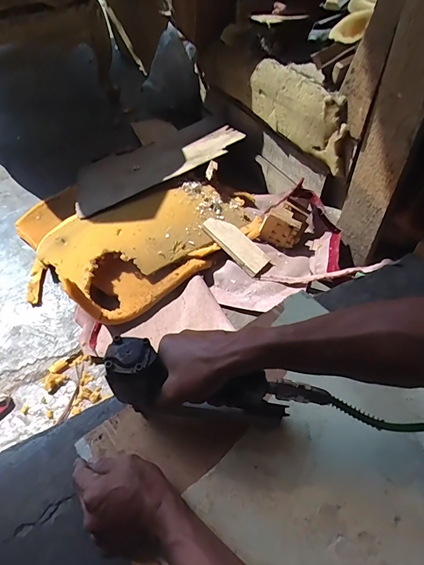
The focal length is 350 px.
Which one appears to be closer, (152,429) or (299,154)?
(152,429)

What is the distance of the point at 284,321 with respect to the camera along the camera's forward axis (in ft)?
1.82

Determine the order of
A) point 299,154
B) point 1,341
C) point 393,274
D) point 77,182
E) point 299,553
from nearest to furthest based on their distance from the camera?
point 299,553 → point 393,274 → point 1,341 → point 299,154 → point 77,182

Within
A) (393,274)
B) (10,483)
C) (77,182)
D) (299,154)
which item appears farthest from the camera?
(77,182)

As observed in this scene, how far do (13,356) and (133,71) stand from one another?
1429 mm

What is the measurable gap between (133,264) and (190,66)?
2.401 feet

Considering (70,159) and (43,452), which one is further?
(70,159)

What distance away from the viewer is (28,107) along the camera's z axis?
142.2cm

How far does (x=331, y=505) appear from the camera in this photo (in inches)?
15.54

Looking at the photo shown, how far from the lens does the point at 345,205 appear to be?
2.590 ft

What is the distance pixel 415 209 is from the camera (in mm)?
736

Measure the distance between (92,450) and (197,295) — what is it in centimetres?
38.7

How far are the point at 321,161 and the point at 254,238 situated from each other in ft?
0.76

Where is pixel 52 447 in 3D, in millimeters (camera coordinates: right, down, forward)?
(-225, 232, 499)

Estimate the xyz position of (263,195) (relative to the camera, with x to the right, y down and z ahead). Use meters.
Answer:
(0.144, -0.244, 0.996)

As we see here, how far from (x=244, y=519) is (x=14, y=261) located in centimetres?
81.5

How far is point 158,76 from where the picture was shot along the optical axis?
4.122 ft

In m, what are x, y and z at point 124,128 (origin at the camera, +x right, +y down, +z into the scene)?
(-0.317, -0.558, 1.281)

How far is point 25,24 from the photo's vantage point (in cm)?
113.6

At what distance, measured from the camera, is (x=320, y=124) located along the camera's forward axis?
0.72 metres

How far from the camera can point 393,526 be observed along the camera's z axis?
0.38m

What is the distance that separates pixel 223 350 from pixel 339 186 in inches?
23.50

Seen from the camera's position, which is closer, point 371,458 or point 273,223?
point 371,458
